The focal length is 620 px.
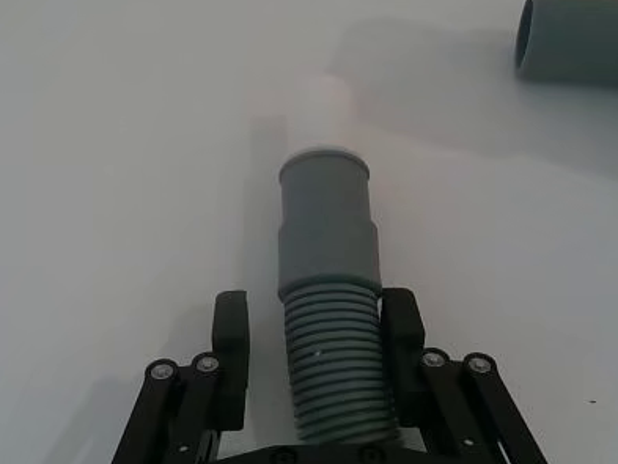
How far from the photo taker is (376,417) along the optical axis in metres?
0.146

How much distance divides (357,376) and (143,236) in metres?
0.092

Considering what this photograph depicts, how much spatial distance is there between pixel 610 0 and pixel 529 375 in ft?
0.420

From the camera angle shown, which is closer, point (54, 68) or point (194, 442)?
point (194, 442)

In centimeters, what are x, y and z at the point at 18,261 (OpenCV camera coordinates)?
(-9.4, 1.0, 19.7)

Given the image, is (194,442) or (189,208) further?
(189,208)

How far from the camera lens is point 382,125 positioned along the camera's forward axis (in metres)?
0.220

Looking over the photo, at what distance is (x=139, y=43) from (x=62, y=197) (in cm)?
7.4

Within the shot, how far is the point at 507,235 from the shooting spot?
200mm

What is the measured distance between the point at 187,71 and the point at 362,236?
0.112 m

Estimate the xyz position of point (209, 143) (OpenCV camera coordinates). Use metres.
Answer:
(-0.036, -0.032, 0.222)

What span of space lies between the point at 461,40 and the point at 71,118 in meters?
0.150

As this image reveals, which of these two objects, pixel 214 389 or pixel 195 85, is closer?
pixel 214 389

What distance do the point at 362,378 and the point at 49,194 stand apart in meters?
0.128

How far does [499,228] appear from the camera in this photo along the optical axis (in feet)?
0.657

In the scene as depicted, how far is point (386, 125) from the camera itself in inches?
8.65

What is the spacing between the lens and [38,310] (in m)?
0.188

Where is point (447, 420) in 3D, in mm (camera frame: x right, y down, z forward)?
(29, 40, 132)

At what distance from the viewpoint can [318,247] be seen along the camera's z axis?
0.533 feet

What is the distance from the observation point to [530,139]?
22.0 cm

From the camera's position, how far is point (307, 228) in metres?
0.166
